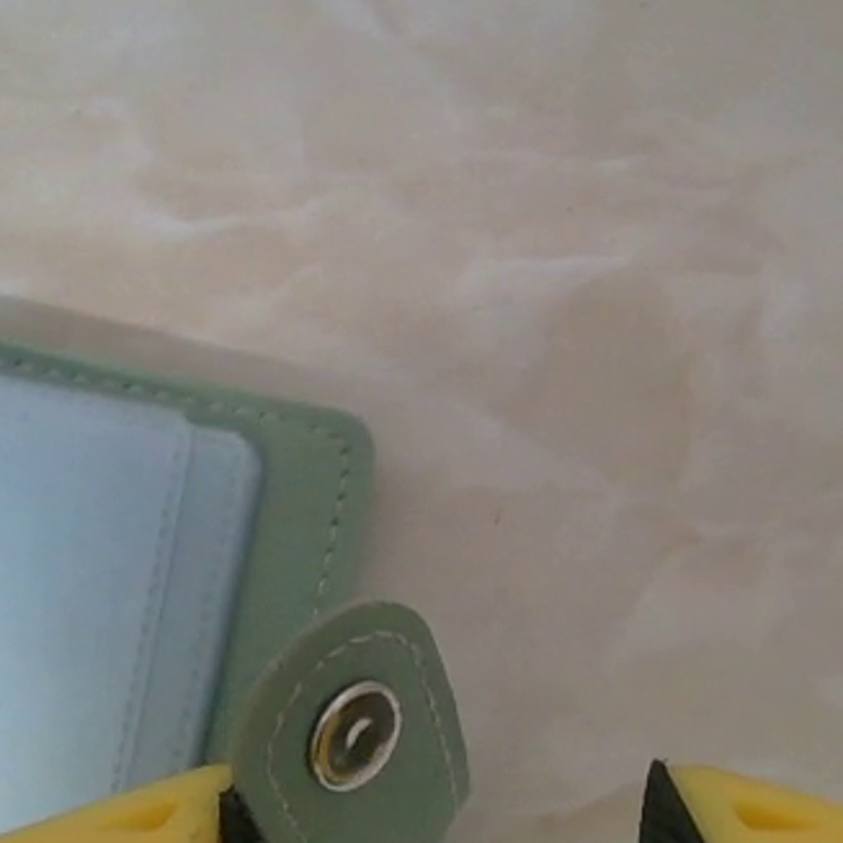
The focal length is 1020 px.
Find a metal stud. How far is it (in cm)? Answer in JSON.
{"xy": [357, 736], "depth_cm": 9.4}
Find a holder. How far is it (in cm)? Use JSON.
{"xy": [310, 501], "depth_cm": 12.0}
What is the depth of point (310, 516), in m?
0.120
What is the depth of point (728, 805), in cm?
8.0
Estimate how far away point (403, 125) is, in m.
0.126
